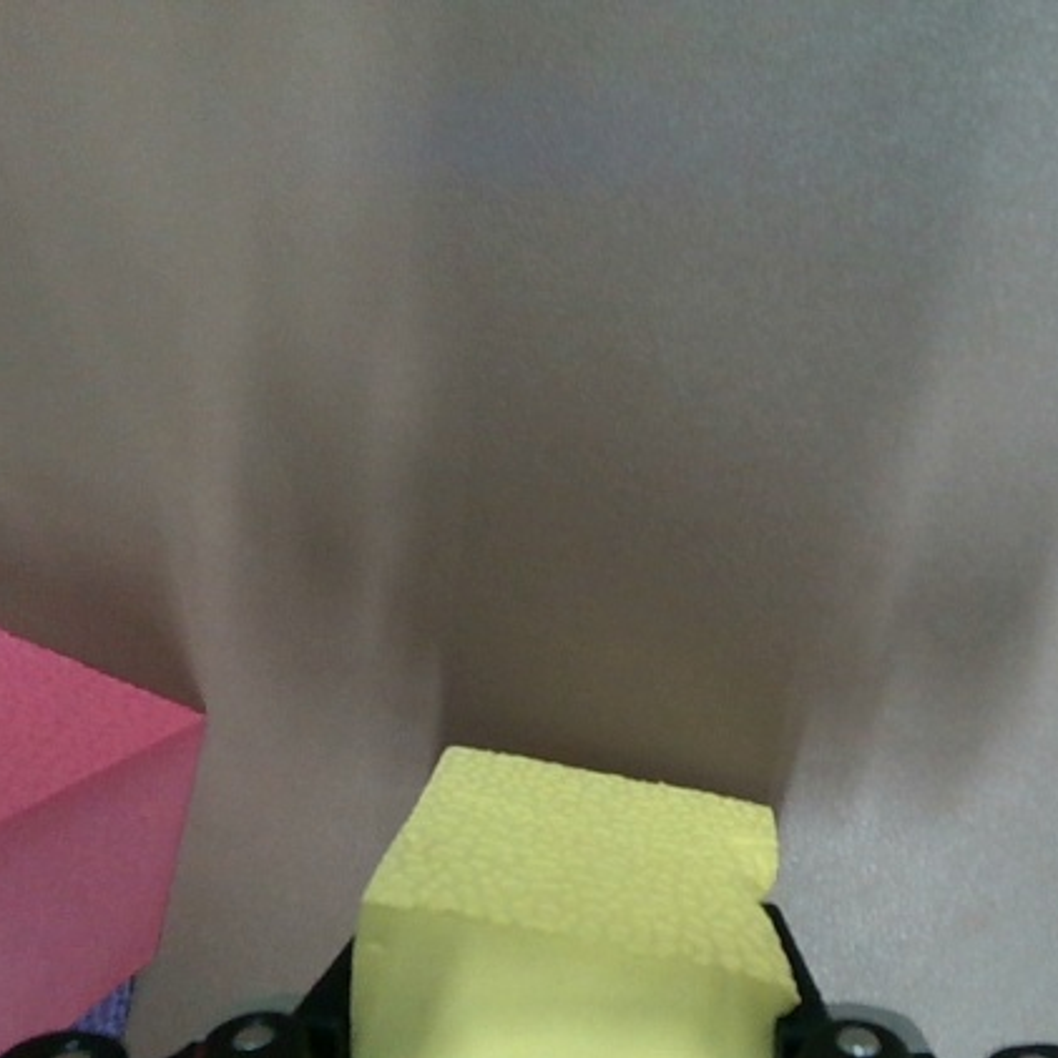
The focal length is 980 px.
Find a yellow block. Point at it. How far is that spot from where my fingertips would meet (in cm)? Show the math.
Where the fingertips would meet: pixel (580, 982), depth ≈ 16.4 cm
Yellow block: pixel (574, 986), depth ≈ 12.2 cm
Forward = object depth - fingertip depth = 12.2 - 16.4 = -4.2 cm
Right of the fingertips ≈ 0.2 cm
Down from the fingertips ≈ -1.5 cm
Distance = √(forward² + right² + down²) = √((-4.2)² + 0.2² + (-1.5)²) = 4.5 cm
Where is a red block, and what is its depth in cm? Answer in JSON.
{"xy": [11, 785], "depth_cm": 15.3}
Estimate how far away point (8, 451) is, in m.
0.190
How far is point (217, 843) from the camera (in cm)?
20.0
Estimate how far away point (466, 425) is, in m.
0.173
